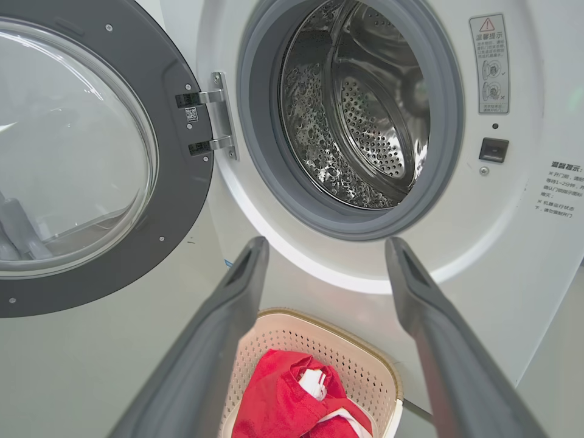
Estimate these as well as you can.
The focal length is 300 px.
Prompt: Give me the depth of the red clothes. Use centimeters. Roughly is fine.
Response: 38 centimetres.

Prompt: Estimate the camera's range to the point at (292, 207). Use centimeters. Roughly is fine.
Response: 46 centimetres.

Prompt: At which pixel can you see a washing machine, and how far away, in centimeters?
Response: (535, 256), 25 centimetres

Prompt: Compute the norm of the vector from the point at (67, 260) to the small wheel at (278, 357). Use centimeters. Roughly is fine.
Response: I can't answer that: there isn't a small wheel in the photo.

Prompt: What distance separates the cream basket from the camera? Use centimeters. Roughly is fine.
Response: 52 centimetres.

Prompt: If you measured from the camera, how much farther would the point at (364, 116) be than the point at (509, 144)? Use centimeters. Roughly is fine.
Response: 44 centimetres.

